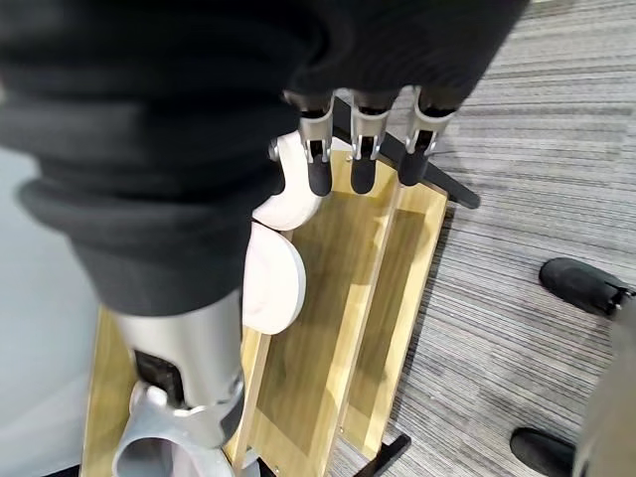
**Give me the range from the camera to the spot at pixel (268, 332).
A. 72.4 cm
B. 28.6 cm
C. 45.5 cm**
B. 28.6 cm

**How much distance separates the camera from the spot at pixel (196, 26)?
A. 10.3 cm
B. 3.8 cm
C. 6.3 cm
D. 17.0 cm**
B. 3.8 cm

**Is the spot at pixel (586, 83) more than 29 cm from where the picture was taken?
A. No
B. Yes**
B. Yes

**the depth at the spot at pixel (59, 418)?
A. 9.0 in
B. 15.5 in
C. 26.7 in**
B. 15.5 in

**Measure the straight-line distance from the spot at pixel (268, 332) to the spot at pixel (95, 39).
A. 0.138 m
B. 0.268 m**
B. 0.268 m

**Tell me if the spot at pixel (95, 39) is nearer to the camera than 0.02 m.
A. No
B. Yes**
A. No

